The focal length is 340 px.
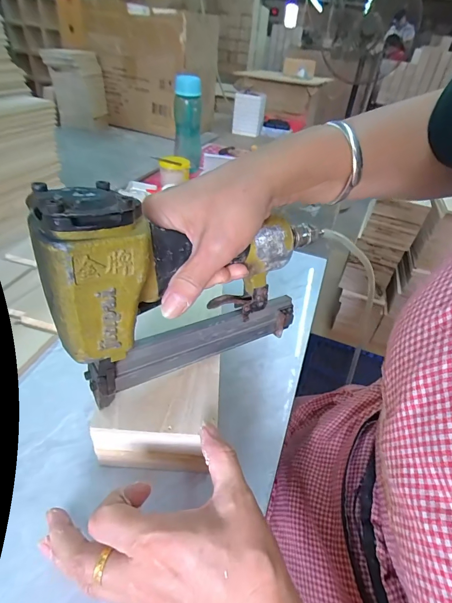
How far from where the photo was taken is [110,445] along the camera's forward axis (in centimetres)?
28.1

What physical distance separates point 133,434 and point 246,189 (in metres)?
0.206

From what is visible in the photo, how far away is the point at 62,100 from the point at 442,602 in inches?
58.03

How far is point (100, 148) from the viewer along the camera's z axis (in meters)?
1.058

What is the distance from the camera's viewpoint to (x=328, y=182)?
26.2 cm

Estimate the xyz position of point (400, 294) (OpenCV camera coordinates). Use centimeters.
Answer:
(40.0, -1.5, 77.1)

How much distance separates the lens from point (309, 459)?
36.1 centimetres

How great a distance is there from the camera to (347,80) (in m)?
2.353

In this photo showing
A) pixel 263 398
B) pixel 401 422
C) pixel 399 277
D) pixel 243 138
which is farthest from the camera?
pixel 243 138

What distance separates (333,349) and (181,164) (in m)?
0.629

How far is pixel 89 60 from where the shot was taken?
43.45 inches

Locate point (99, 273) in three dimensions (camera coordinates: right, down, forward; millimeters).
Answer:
(-71, -16, 190)

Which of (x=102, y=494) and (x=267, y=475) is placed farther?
(x=267, y=475)

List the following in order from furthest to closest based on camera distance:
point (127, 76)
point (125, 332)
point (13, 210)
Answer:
point (127, 76)
point (13, 210)
point (125, 332)

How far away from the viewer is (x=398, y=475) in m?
0.159

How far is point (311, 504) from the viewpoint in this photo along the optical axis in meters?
0.327

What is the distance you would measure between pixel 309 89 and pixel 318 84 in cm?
6.7

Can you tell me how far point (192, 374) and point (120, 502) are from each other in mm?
118

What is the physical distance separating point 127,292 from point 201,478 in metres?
0.197

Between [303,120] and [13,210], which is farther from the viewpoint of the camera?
[303,120]

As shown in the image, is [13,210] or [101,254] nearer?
[101,254]

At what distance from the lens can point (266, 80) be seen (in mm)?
1423

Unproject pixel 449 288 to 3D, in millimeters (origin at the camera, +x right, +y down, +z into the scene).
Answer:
(131, -7, 199)
